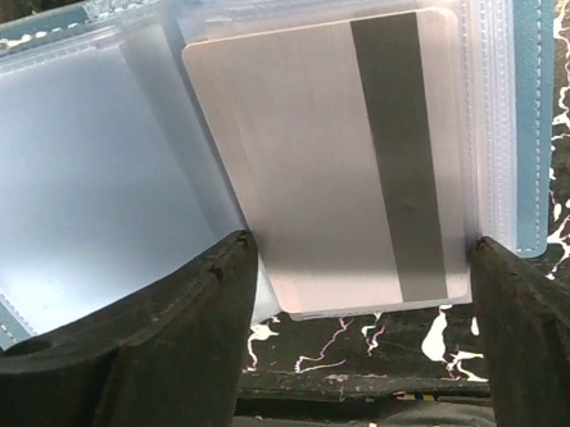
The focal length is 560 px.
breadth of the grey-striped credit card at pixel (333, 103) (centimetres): 5
